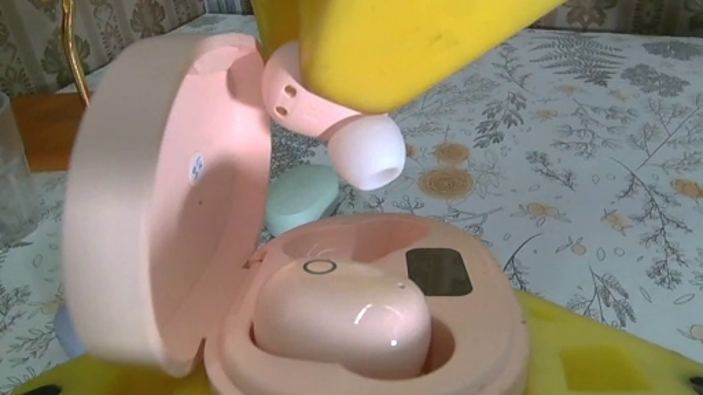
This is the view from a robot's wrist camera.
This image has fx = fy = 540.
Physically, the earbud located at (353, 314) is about 2.0 centimetres in length.
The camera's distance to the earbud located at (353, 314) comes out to 5.8 centimetres.
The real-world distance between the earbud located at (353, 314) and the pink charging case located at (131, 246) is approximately 2.4 centimetres.
